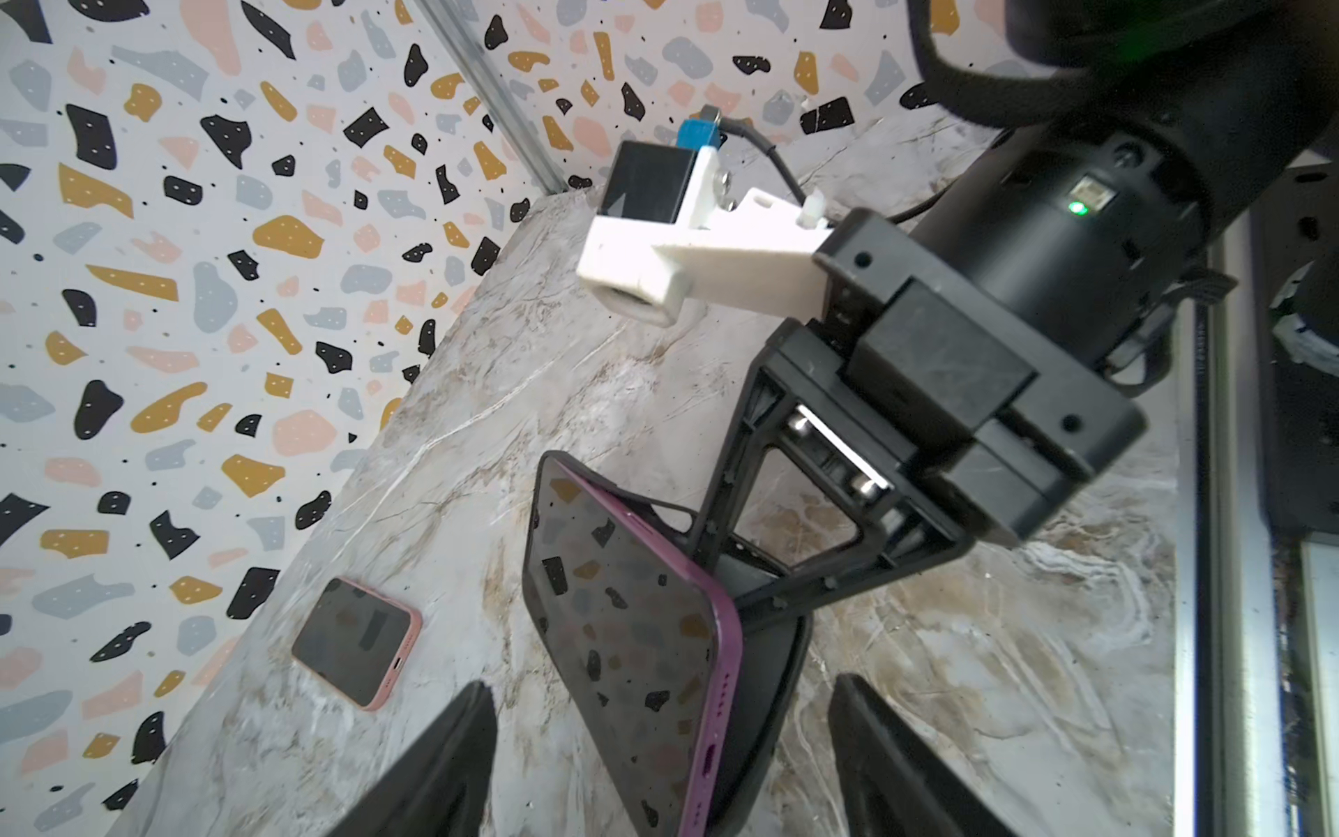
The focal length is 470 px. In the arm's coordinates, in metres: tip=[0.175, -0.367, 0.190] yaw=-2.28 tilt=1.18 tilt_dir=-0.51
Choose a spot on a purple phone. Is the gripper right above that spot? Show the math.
Purple phone: at (630, 638)
Going straight down, the gripper lands at: (720, 740)
Error right in the image ≈ -0.024 m
Error up in the image ≈ 0.026 m
Image right, in the arm's axes = (cos(yaw), sin(yaw)) = (cos(-2.28), sin(-2.28)) = (-0.651, -0.759)
Image up, in the arm's axes = (-sin(yaw), cos(yaw)) = (0.759, -0.651)
Move = error right · image right + error up · image up = -0.024 · (-0.651, -0.759) + 0.026 · (0.759, -0.651) = (0.035, 0.001) m
Target = tip + move = (0.175, -0.367) + (0.035, 0.001) = (0.210, -0.366) m
Length of the move = √(0.035² + 0.001²) = 0.035 m
Lined up (within 0.02 m)? 0.035 ≥ 0.02, so no
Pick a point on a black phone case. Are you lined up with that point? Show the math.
Black phone case: at (775, 674)
Going straight down, the gripper lands at: (720, 740)
Error right in the image ≈ 0.015 m
Error up in the image ≈ 0.015 m
Image right, in the arm's axes = (cos(yaw), sin(yaw)) = (cos(-2.28), sin(-2.28)) = (-0.651, -0.759)
Image up, in the arm's axes = (-sin(yaw), cos(yaw)) = (0.759, -0.651)
Move = error right · image right + error up · image up = 0.015 · (-0.651, -0.759) + 0.015 · (0.759, -0.651) = (0.002, -0.021) m
Target = tip + move = (0.175, -0.367) + (0.002, -0.021) = (0.177, -0.388) m
Length of the move = √(0.002² + (-0.021)²) = 0.021 m
Lined up (within 0.02 m)? 0.021 ≥ 0.02, so no
